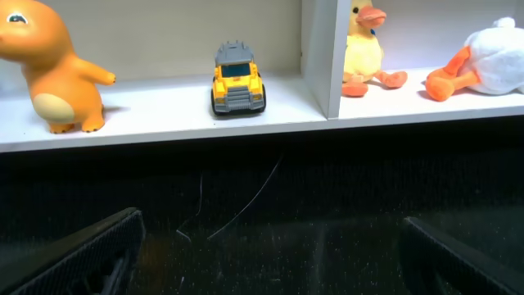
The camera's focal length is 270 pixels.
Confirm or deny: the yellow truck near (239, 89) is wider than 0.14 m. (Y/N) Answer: N
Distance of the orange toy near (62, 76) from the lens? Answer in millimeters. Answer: 282 mm
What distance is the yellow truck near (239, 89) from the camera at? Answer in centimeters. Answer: 29.9 cm
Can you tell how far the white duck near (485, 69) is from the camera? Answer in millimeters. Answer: 300 mm
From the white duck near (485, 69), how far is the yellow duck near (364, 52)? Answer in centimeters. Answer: 13.2 cm
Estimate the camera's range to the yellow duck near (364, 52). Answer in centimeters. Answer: 33.6 cm
